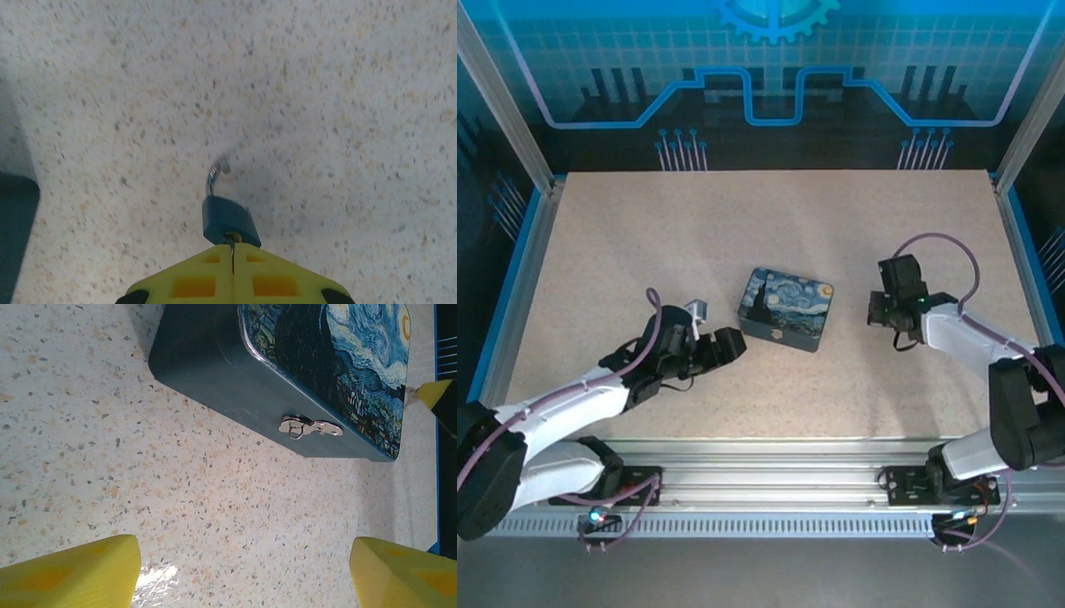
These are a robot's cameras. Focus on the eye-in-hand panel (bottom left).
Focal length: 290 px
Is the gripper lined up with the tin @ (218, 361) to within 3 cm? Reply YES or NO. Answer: NO
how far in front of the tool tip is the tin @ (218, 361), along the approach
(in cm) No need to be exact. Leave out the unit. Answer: 6
